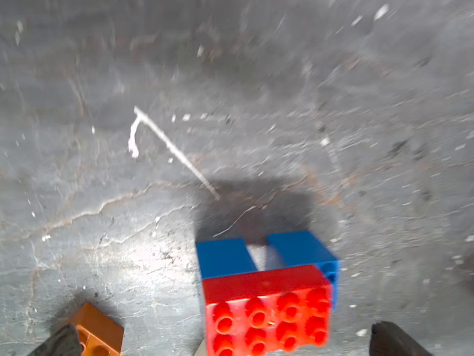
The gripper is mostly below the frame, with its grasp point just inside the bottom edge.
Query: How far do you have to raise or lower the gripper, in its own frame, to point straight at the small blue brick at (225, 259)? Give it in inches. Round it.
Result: Down: 1 inch.
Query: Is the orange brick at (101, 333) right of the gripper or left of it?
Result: Left.
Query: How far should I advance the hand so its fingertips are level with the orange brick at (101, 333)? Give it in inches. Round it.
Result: 2 inches.
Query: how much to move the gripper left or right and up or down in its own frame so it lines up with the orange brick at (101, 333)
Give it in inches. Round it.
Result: You'd move 3 inches left and 3 inches down.
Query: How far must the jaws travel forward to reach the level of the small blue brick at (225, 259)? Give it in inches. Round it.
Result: 3 inches.
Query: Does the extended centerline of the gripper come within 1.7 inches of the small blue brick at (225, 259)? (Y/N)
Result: Y.
